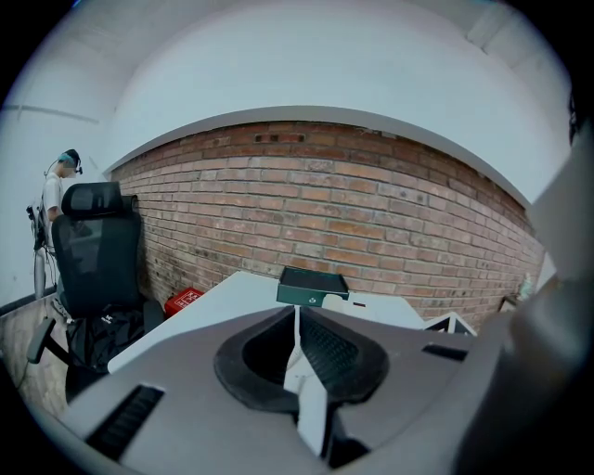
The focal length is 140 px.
The depth of the spot at pixel (392, 288) minus the depth of the spot at pixel (284, 283) comes out to 3.2 in.
The depth of the spot at pixel (397, 152) minus the depth of the spot at pixel (409, 136) comes out to 2.7 in.
From the lens, the spot at pixel (404, 166) is about 18.3 in away.
